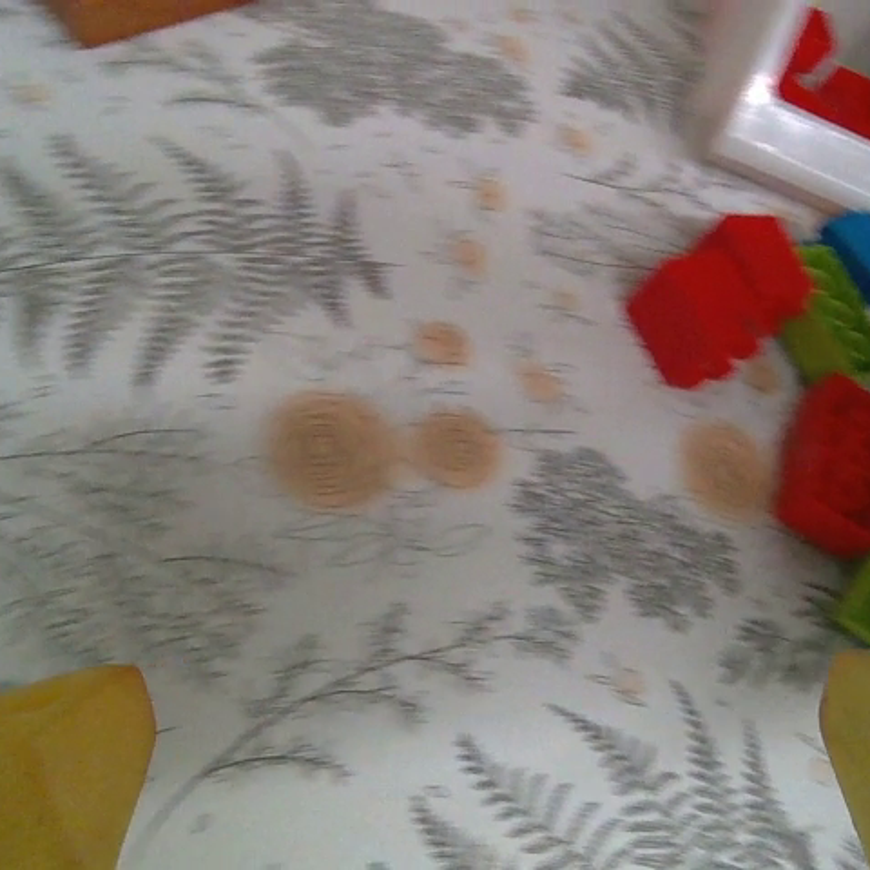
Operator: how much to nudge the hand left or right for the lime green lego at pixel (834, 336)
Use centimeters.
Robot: right 14.8cm
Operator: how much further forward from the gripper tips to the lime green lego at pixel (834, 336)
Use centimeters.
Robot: 21.1cm
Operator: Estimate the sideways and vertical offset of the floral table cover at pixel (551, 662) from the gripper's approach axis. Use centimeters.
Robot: right 2.2cm, then down 8.2cm
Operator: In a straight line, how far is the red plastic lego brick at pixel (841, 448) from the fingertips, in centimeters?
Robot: 21.7cm
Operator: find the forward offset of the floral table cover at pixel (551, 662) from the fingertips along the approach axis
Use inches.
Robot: 3.6in
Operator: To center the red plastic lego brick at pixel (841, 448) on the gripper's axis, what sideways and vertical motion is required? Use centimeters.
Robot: right 13.5cm, then down 4.6cm
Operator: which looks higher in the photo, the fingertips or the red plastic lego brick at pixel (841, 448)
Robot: the red plastic lego brick at pixel (841, 448)
